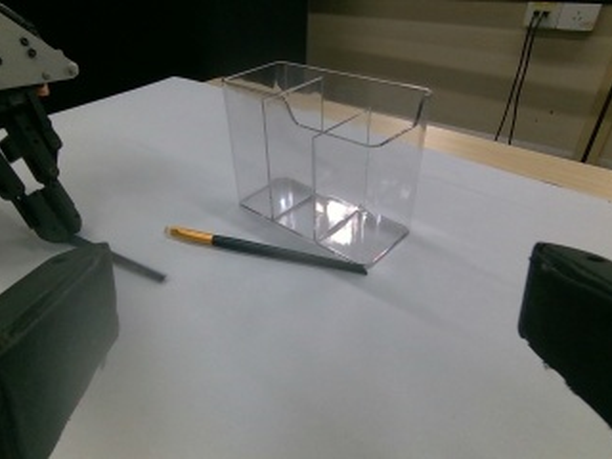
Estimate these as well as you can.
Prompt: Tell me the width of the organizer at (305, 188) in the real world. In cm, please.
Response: about 13.2 cm

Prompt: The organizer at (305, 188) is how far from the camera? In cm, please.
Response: about 27.0 cm

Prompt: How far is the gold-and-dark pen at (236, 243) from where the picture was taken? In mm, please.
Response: about 289 mm

